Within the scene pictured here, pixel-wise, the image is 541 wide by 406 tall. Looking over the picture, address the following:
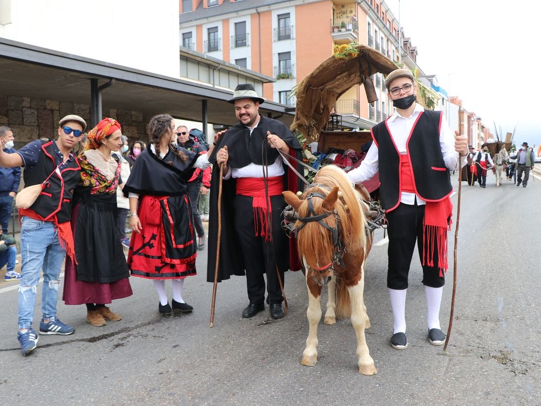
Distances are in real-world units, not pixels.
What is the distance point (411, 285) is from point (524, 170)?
17.7 metres

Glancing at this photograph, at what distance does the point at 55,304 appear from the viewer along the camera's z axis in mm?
4194

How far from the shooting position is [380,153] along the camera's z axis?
378 centimetres

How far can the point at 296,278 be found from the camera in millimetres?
5875

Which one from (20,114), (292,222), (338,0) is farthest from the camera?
(338,0)

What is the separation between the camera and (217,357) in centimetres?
356

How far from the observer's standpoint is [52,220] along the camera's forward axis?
3938 millimetres

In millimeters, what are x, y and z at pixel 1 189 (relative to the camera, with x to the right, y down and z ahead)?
(-3960, -200, 6932)

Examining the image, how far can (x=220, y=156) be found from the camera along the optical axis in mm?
4332

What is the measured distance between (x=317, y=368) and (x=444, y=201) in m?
1.61

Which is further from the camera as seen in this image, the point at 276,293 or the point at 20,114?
the point at 20,114

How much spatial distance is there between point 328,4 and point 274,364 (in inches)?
1478

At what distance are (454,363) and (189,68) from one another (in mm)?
19032

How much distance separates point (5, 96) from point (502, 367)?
12719 mm

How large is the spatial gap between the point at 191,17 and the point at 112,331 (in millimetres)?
43684

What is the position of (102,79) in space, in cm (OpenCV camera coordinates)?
(-345, -254, 970)

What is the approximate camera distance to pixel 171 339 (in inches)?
157

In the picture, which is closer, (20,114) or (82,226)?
(82,226)

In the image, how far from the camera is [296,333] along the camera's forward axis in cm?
404

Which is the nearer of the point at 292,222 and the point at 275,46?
the point at 292,222

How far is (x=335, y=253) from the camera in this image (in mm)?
3027

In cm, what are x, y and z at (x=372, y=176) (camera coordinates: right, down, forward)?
(89, -23, 414)

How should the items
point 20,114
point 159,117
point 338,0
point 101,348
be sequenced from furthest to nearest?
point 338,0 → point 20,114 → point 159,117 → point 101,348
